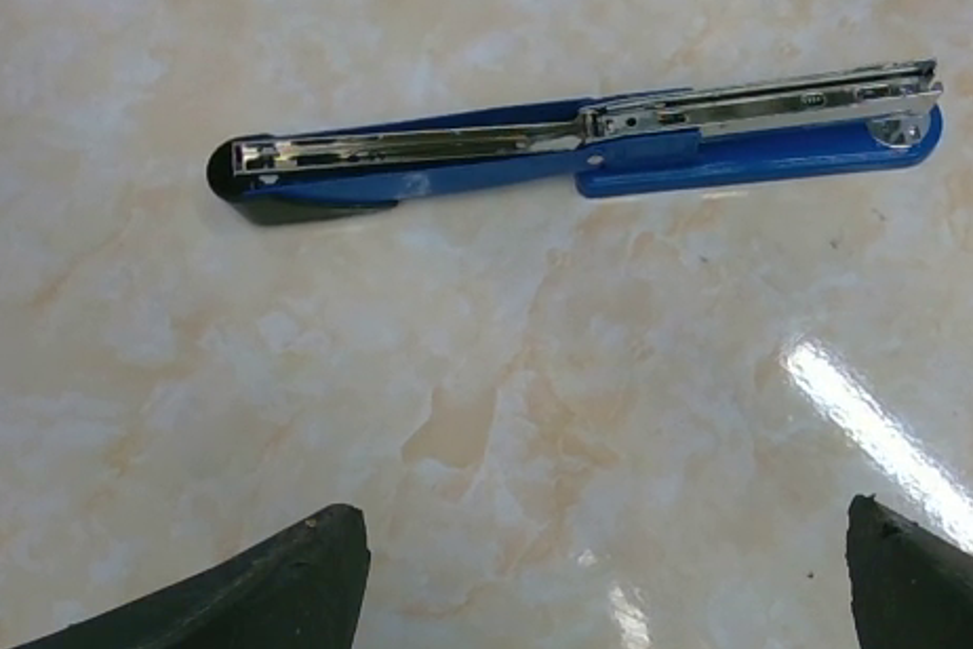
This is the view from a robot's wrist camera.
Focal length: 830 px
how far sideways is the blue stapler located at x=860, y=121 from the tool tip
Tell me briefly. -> Best guess: 103 millimetres to the right.
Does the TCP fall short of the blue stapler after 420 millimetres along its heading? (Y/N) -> N
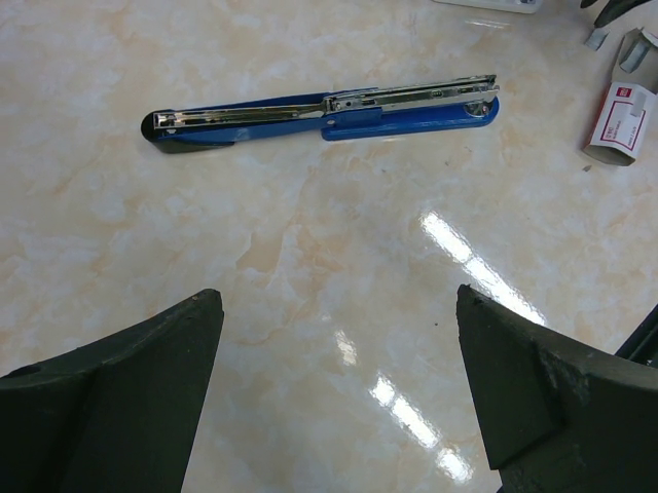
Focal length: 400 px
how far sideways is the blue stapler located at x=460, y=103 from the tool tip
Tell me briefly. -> Best guess: 99 millimetres to the right.
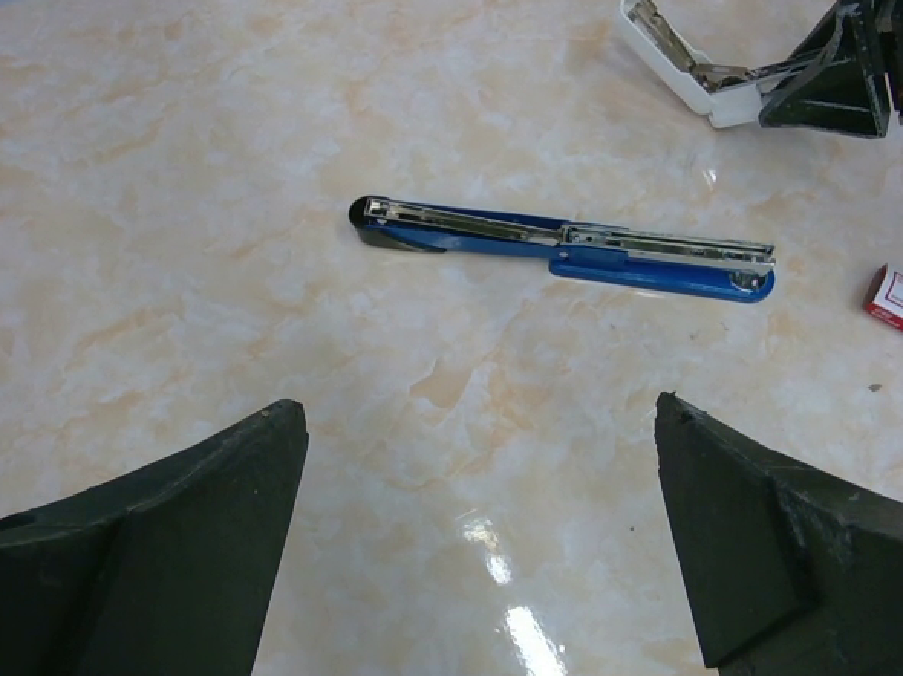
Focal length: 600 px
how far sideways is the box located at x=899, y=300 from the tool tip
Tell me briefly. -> Best guess: 279 millimetres to the right.
